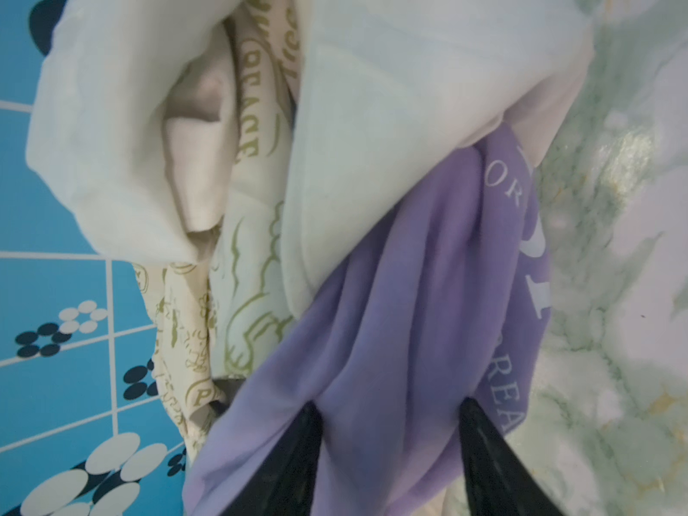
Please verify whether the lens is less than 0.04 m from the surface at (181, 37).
no
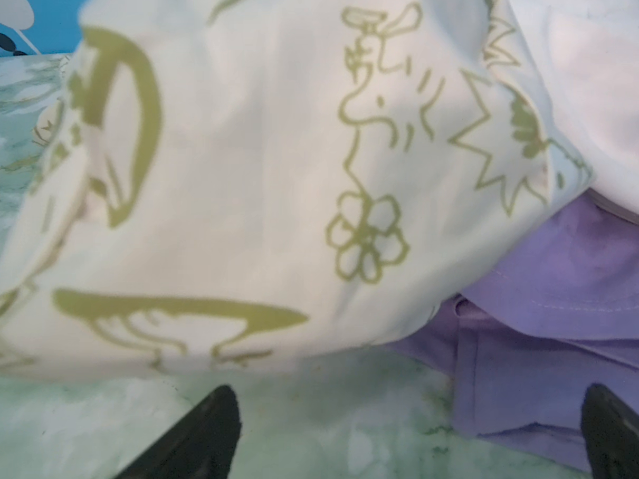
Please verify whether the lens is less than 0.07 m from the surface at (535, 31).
no
